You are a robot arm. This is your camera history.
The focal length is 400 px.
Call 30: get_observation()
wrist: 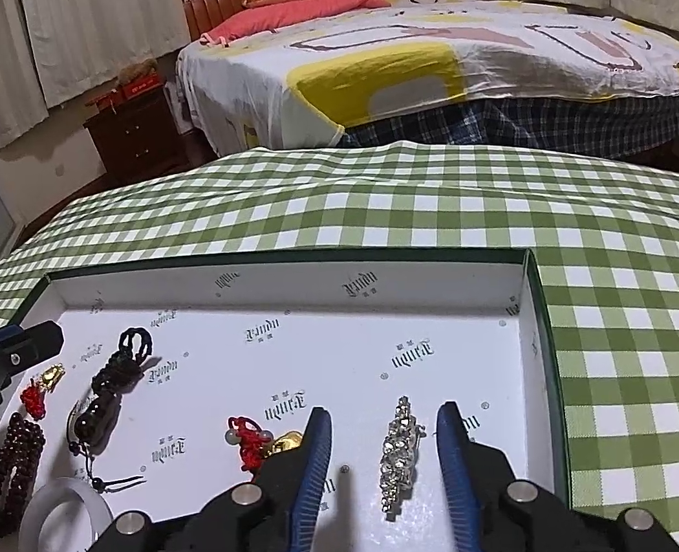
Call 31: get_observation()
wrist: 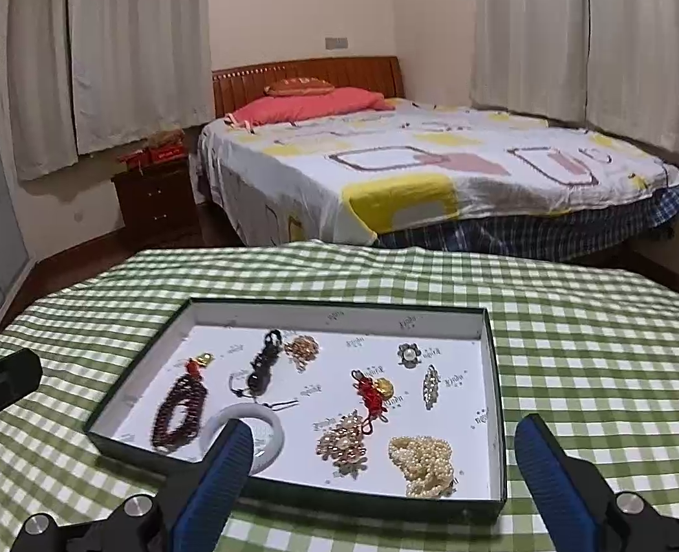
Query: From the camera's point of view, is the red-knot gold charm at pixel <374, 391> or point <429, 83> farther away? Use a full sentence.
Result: Looking at point <429, 83> and the red-knot gold charm at pixel <374, 391>, the one further back is point <429, 83>.
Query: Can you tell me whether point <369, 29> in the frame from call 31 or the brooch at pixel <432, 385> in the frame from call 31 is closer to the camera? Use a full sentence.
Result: Looking at point <369, 29> in the frame from call 31 and the brooch at pixel <432, 385> in the frame from call 31, the camera sits closer to the brooch at pixel <432, 385> in the frame from call 31.
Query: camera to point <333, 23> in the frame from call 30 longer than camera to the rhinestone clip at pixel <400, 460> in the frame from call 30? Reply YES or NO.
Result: YES.
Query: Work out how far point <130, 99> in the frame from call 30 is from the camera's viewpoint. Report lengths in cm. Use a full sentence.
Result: The distance from the camera to point <130, 99> in the frame from call 30 is 169.3 cm.
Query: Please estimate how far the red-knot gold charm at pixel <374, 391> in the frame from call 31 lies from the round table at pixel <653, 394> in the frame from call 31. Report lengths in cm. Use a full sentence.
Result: A straight line from the red-knot gold charm at pixel <374, 391> in the frame from call 31 to the round table at pixel <653, 394> in the frame from call 31 would be 26.6 cm long.
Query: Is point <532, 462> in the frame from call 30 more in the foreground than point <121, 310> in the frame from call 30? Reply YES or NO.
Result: YES.
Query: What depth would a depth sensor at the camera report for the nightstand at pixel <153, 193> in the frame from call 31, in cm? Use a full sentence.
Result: From where the picture was taken, the nightstand at pixel <153, 193> in the frame from call 31 is about 206.1 cm away.
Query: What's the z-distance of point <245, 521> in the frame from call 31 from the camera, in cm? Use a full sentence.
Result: The range from the camera to point <245, 521> in the frame from call 31 is 22.6 cm.
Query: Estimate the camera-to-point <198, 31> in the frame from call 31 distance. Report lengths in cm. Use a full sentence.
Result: From where the picture was taken, point <198, 31> in the frame from call 31 is about 199.0 cm away.
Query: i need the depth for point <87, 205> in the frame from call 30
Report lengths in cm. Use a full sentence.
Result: Measured from the camera, point <87, 205> in the frame from call 30 is 51.9 cm away.
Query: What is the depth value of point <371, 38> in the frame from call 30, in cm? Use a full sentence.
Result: In camera coordinates, point <371, 38> in the frame from call 30 has a depth of 53.4 cm.
